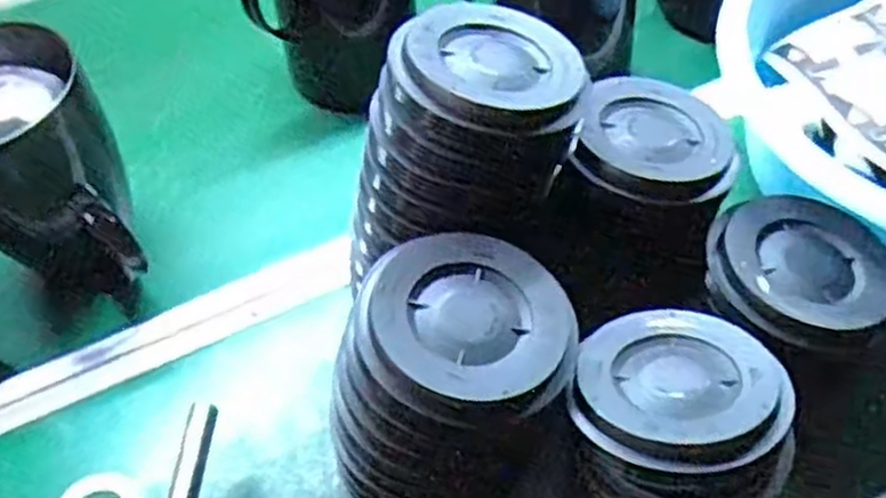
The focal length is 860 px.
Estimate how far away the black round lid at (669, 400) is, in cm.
48.0
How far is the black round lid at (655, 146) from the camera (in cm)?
57.2
